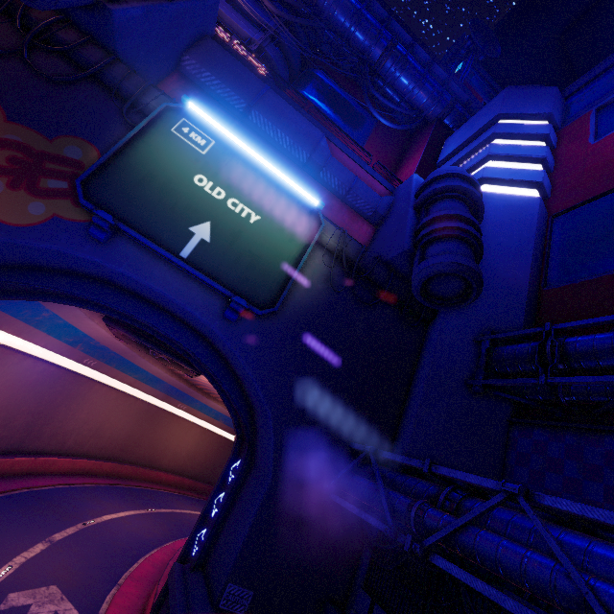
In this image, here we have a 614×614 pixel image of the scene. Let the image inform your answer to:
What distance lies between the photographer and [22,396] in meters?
20.4

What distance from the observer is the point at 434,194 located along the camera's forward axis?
1498 cm

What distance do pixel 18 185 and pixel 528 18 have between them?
64.0 m

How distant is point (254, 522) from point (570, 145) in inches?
1063

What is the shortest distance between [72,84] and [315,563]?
755 inches

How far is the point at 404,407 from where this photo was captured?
14.0 m

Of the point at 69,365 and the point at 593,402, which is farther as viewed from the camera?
the point at 69,365

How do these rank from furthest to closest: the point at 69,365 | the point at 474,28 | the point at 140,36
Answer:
1. the point at 474,28
2. the point at 69,365
3. the point at 140,36

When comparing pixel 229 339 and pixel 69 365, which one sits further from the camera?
pixel 69 365

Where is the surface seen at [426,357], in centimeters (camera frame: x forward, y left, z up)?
(1460, -568, -240)

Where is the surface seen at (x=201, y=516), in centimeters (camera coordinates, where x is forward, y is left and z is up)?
(1363, 466, -931)

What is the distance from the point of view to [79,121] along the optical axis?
10922 millimetres

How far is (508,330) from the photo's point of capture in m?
14.2

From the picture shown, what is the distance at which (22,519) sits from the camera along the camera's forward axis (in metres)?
17.9

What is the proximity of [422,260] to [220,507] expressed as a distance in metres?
13.1

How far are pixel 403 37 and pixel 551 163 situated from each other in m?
20.6

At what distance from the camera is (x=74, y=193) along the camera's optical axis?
1031 cm

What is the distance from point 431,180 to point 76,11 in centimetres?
1582

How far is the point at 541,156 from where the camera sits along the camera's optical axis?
1972 centimetres

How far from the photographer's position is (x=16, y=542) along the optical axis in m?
15.8

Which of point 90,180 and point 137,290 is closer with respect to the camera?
point 90,180

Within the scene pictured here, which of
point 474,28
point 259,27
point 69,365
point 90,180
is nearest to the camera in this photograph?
point 90,180

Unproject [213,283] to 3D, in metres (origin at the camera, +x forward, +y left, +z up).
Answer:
(10.80, 3.29, 0.83)
